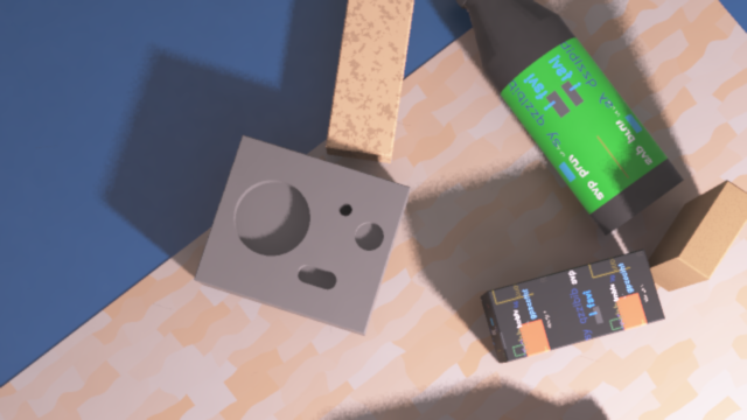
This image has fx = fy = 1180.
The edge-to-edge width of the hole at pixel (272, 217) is 4.2 centimeters.
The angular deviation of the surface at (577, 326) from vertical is 90 degrees.
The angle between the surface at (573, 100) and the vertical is 84 degrees.
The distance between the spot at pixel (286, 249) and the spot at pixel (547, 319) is 14.9 centimeters.
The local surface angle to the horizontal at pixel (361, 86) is 0 degrees.
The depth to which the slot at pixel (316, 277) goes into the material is 0.9 centimeters.
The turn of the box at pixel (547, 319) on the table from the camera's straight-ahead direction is 75 degrees.
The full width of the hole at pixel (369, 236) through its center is 1.6 centimeters.
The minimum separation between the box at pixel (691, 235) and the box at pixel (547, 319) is 0.4 centimeters.
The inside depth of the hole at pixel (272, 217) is 0.8 centimeters.
